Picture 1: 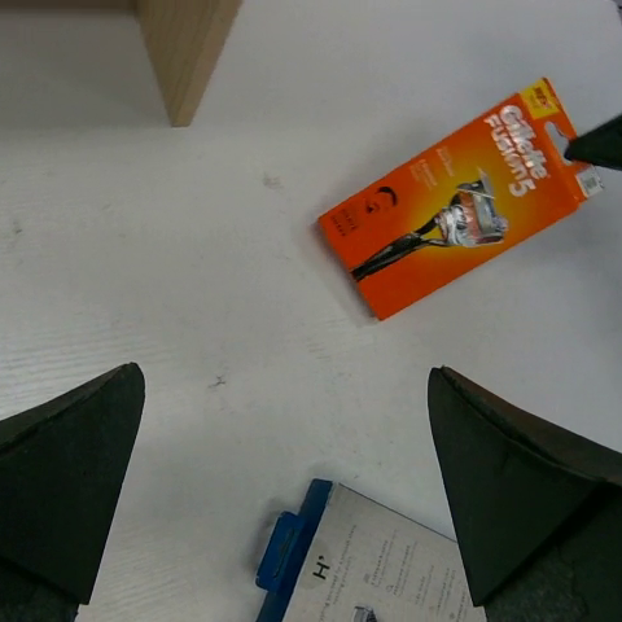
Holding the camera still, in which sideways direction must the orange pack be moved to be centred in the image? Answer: left
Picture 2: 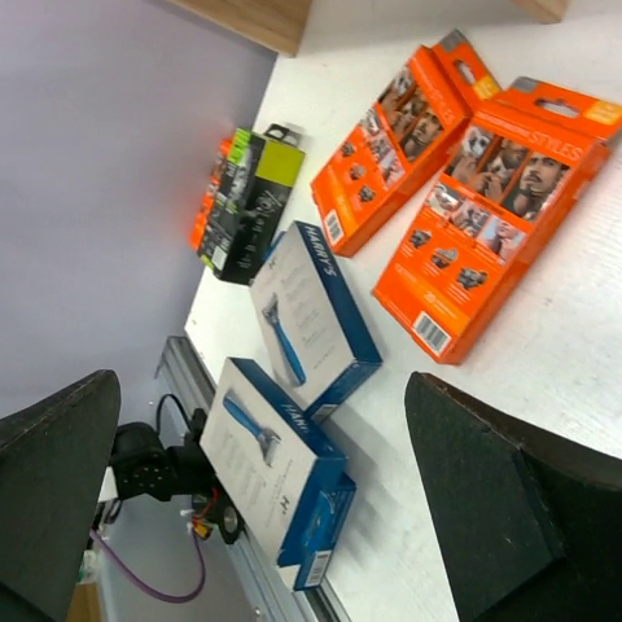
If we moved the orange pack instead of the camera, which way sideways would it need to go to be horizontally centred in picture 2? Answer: left
